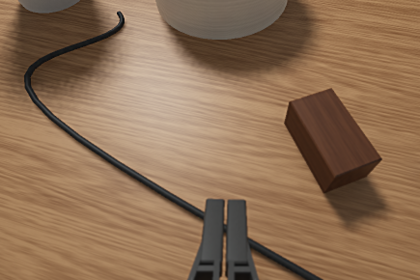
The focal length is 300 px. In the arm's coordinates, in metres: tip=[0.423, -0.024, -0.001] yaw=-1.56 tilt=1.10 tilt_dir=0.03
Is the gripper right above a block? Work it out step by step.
Block: pixel (330, 140)
Where the gripper would land, going straight down: (228, 225)
Error right in the picture ≈ 0.050 m
Error up in the picture ≈ 0.036 m
Picture right, in the arm's axes = (cos(yaw), sin(yaw)) = (cos(-1.56), sin(-1.56)) = (0.011, -1.000)
Picture up, in the arm's axes = (-sin(yaw), cos(yaw)) = (1.000, 0.011)
Move = error right × picture right + error up × picture up = 0.050 × (0.011, -1.000) + 0.036 × (1.000, 0.011) = (0.037, -0.050) m
Goal = tip + move = (0.423, -0.024) + (0.037, -0.050) = (0.460, -0.074) m
Distance to move = √(0.037² + (-0.050)²) = 0.062 m
Lined up (within 0.02 m)? 0.062 ≥ 0.02, so no
